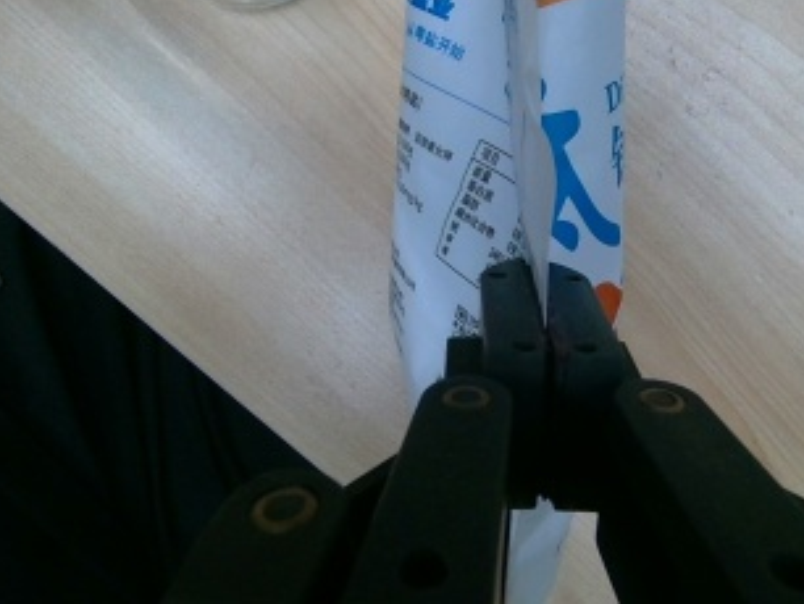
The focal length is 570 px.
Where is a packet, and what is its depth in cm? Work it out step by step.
Position in the image: (500, 216)
Endpoints: (399, 186), (622, 188)
Apparent size = √((622 − 399)² + (188 − 186)²) = 223 px
Physical size ≈ 6.2 cm
Distance = focal length × physical size ÷ apparent size = 570 × 6.2 ÷ 223 = 15.8 cm
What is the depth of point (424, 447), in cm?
6.4
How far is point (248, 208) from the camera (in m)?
0.222
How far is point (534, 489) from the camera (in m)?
0.085
